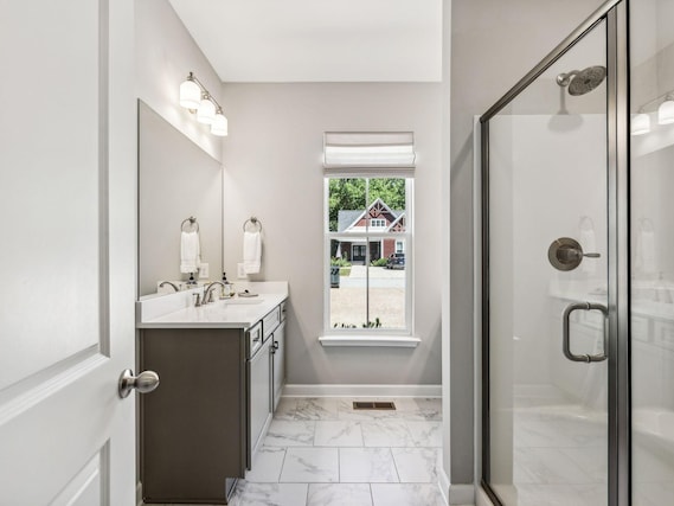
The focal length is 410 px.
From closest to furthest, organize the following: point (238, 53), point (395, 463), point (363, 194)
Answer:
point (395, 463), point (238, 53), point (363, 194)

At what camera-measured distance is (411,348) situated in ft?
11.3

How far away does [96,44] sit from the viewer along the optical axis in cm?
74

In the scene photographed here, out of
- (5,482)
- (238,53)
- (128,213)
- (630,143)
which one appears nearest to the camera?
(5,482)

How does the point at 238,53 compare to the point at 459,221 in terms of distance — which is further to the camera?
the point at 238,53

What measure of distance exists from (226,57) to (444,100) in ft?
5.97

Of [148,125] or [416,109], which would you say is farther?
[416,109]

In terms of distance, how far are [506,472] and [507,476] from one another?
0.02m

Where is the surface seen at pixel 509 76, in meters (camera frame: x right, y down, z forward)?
(0.81, -0.83, 1.93)

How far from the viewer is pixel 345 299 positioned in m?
3.56

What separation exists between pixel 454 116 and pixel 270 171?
73.9 inches

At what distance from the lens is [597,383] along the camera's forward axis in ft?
3.86

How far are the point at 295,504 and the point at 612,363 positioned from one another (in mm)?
1579

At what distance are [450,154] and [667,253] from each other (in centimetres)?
106

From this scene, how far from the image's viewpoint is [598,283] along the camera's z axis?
1.17 meters

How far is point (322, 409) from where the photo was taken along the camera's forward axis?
315cm

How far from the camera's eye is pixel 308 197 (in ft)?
11.3

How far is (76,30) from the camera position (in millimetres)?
679

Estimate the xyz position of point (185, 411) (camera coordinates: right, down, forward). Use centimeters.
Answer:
(-73, 76, 195)

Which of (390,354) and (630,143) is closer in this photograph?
(630,143)

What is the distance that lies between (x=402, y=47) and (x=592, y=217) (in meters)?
2.20

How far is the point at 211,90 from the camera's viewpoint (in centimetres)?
314

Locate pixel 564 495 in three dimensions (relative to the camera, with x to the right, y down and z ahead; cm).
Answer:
(73, 78, 132)
